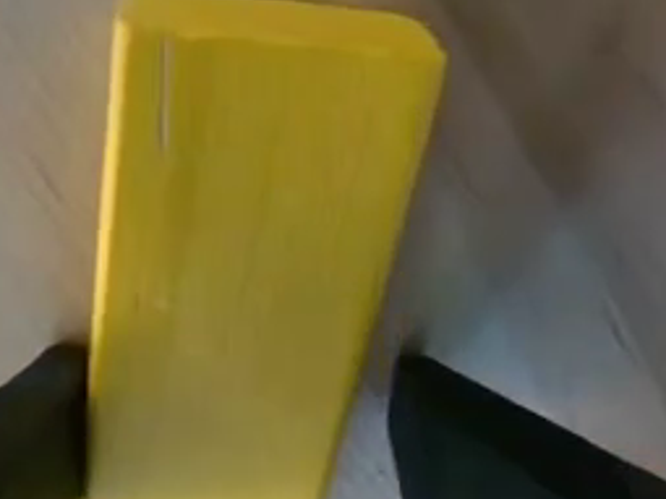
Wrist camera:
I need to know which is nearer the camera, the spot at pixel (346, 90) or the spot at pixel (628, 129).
The spot at pixel (346, 90).
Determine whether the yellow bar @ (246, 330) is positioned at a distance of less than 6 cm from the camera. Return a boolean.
False
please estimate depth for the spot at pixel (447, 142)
9.3 cm.
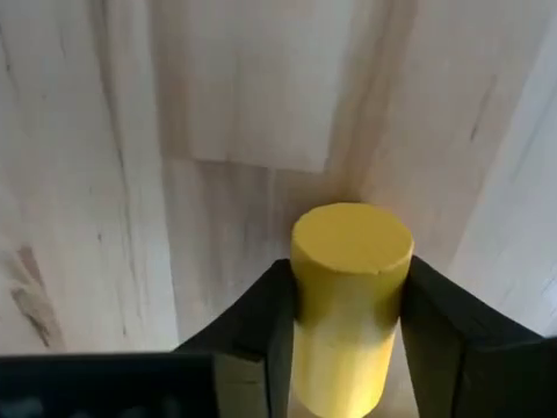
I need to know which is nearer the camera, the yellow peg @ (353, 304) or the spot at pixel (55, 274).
The yellow peg @ (353, 304).
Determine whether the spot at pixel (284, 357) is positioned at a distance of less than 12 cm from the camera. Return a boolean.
True
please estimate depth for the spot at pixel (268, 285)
8.7 cm.
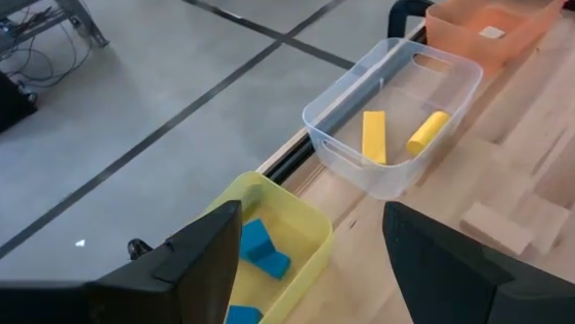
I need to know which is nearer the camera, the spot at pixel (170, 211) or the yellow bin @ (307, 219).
The yellow bin @ (307, 219).
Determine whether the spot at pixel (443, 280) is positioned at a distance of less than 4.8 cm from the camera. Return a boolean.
False
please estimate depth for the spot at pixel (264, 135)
166.2 cm.
